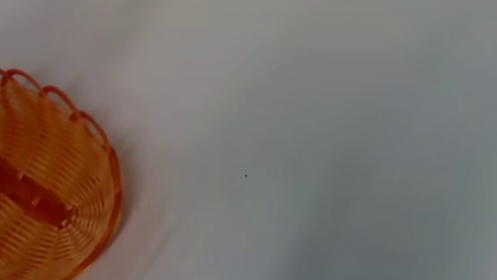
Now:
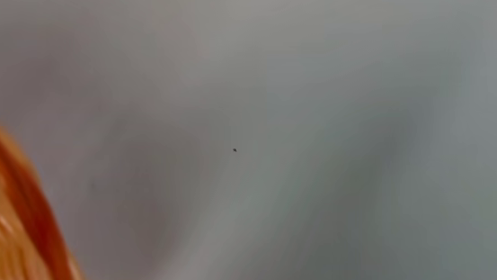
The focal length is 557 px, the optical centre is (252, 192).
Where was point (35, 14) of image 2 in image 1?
[75, 79]
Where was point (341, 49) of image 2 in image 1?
[311, 96]
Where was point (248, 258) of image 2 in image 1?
[249, 258]
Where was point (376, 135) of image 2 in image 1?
[340, 159]
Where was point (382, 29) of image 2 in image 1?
[341, 79]
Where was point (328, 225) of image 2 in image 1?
[308, 229]
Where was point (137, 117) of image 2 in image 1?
[157, 154]
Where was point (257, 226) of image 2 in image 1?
[254, 233]
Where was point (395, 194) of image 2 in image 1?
[358, 203]
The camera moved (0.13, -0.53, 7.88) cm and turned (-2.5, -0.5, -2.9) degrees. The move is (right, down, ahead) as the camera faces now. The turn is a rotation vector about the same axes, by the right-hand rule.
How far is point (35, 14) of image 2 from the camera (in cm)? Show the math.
Same point in image 1: (75, 79)
Lens distortion: small
With the camera's turn undone = (75, 79) rotated by (2.5, 0.5, 2.9) degrees = (85, 45)
Shift in x = 85 - 35 = 50 px
Pixels from centre = 85 - 252 = -167 px
Depth = (focal length · move right - pixels from centre · move ahead) / shift = (557 · 0.13 - (-167) · 7.88) / 50 = (72.41 - (-1315.96)) / 50 = 1388.37 / 50 = 27.8 cm
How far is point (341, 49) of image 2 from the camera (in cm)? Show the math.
Same point in image 1: (311, 96)
Lens distortion: small
With the camera's turn undone = (311, 96) rotated by (2.5, 0.5, 2.9) degrees = (322, 74)
Shift in y = 74 - 49 = 25 px
Pixels from centre = 74 - 192 = -118 px
Depth = (focal length · move down - pixels from centre · move ahead) / shift = (557 · (-0.53) - (-118) · 7.88) / 25 = (-295.21 - (-929.84)) / 25 = 634.63 / 25 = 25.4 cm
